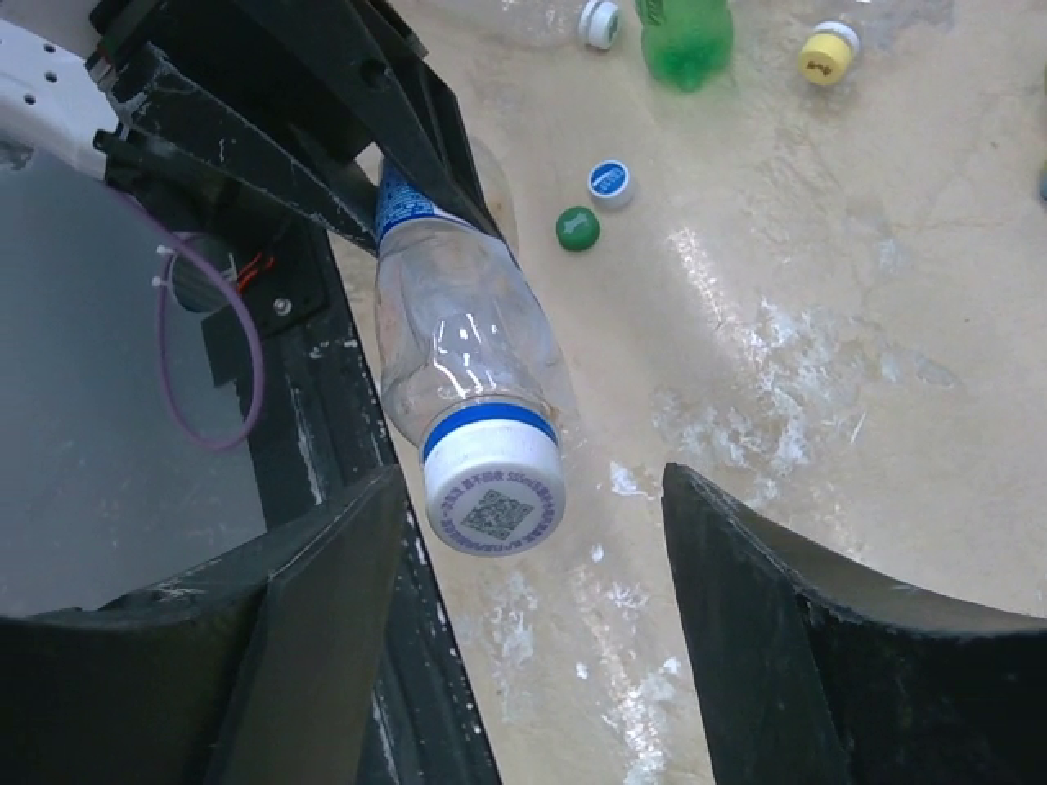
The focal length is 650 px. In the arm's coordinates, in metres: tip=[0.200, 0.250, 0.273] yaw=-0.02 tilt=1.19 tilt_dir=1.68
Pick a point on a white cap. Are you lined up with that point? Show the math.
White cap: pixel (494, 502)
Going straight down, the gripper lands at: (530, 479)
Offset right in the picture ≈ -0.002 m
Offset up in the picture ≈ -0.007 m
Picture right, in the arm's axes = (cos(yaw), sin(yaw)) = (cos(-0.02), sin(-0.02)) = (1.000, -0.020)
Picture up, in the arm's axes = (-sin(yaw), cos(yaw)) = (0.020, 1.000)
Move = offset right × picture right + offset up × picture up = -0.002 × (1.000, -0.020) + (-0.007) × (0.020, 1.000) = (-0.002, -0.007) m
New position = tip + move = (0.200, 0.250) + (-0.002, -0.007) = (0.198, 0.243) m
Length of the move = √((-0.002)² + (-0.007)²) = 0.007 m
Lined up (within 0.02 m)? 0.007 < 0.02, so yes
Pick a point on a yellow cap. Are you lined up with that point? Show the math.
Yellow cap: pixel (833, 54)
Going straight down, the gripper lands at: (530, 479)
Offset right in the picture ≈ 0.123 m
Offset up in the picture ≈ 0.285 m
Picture right, in the arm's axes = (cos(yaw), sin(yaw)) = (cos(-0.02), sin(-0.02)) = (1.000, -0.020)
Picture up, in the arm's axes = (-sin(yaw), cos(yaw)) = (0.020, 1.000)
Move = offset right × picture right + offset up × picture up = 0.123 × (1.000, -0.020) + 0.285 × (0.020, 1.000) = (0.129, 0.283) m
New position = tip + move = (0.200, 0.250) + (0.129, 0.283) = (0.329, 0.533) m
Length of the move = √(0.129² + 0.283²) = 0.311 m
Lined up (within 0.02 m)? 0.311 ≥ 0.02, so no
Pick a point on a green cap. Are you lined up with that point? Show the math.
Green cap: pixel (573, 226)
Going straight down, the gripper lands at: (530, 479)
Offset right in the picture ≈ -0.046 m (measured in the arm's xy plane; from this camera angle, the point appears right of the landing spot)
Offset up in the picture ≈ 0.217 m
Picture right, in the arm's axes = (cos(yaw), sin(yaw)) = (cos(-0.02), sin(-0.02)) = (1.000, -0.020)
Picture up, in the arm's axes = (-sin(yaw), cos(yaw)) = (0.020, 1.000)
Move = offset right × picture right + offset up × picture up = -0.046 × (1.000, -0.020) + 0.217 × (0.020, 1.000) = (-0.042, 0.218) m
New position = tip + move = (0.200, 0.250) + (-0.042, 0.218) = (0.158, 0.468) m
Length of the move = √((-0.042)² + 0.218²) = 0.222 m
Lined up (within 0.02 m)? 0.222 ≥ 0.02, so no
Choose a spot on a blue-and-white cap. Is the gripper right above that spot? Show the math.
Blue-and-white cap: pixel (609, 182)
Going straight down, the gripper lands at: (530, 479)
Offset right in the picture ≈ -0.021 m (measured in the arm's xy plane; from this camera angle, the point appears right of the landing spot)
Offset up in the picture ≈ 0.246 m
Picture right, in the arm's axes = (cos(yaw), sin(yaw)) = (cos(-0.02), sin(-0.02)) = (1.000, -0.020)
Picture up, in the arm's axes = (-sin(yaw), cos(yaw)) = (0.020, 1.000)
Move = offset right × picture right + offset up × picture up = -0.021 × (1.000, -0.020) + 0.246 × (0.020, 1.000) = (-0.016, 0.246) m
New position = tip + move = (0.200, 0.250) + (-0.016, 0.246) = (0.184, 0.496) m
Length of the move = √((-0.016)² + 0.246²) = 0.247 m
Lined up (within 0.02 m)? 0.247 ≥ 0.02, so no
